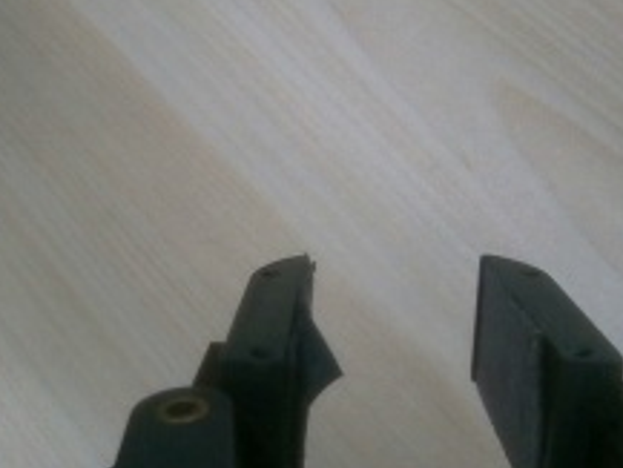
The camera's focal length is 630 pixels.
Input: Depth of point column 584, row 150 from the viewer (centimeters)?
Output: Approximately 15.4cm.
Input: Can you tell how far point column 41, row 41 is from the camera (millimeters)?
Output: The camera is 198mm from point column 41, row 41.
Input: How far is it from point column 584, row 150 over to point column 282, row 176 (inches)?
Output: Around 3.1in, point to point.
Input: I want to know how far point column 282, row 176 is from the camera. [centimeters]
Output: Roughly 16.9cm.
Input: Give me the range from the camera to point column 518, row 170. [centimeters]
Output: Point column 518, row 170 sits about 15.7cm away.
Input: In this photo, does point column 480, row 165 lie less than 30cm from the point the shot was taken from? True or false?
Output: true
